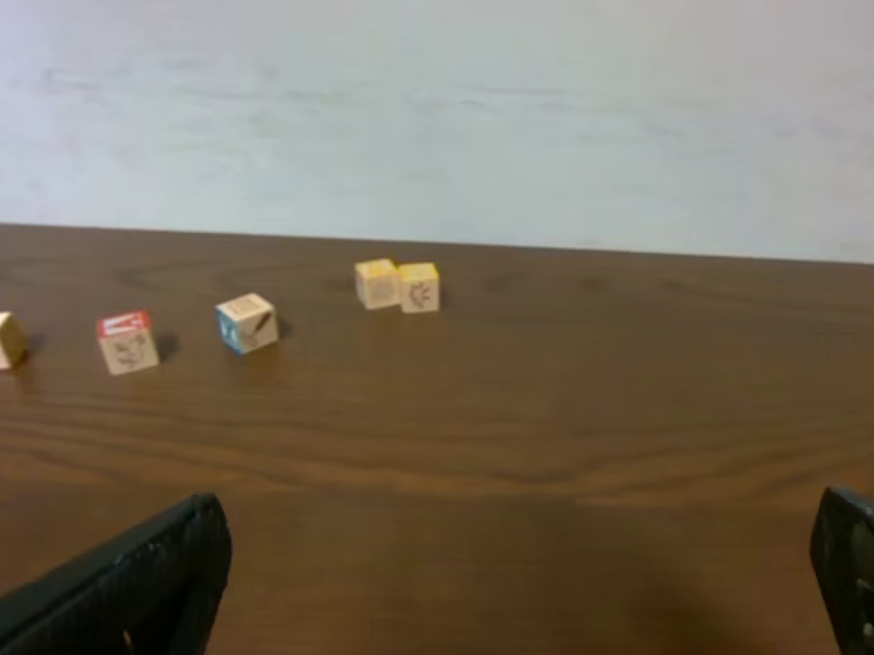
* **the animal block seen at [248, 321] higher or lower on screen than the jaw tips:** higher
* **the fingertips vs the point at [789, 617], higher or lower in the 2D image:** higher
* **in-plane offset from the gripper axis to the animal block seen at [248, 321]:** left: 18 centimetres, down: 10 centimetres
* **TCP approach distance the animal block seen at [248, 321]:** 30 centimetres
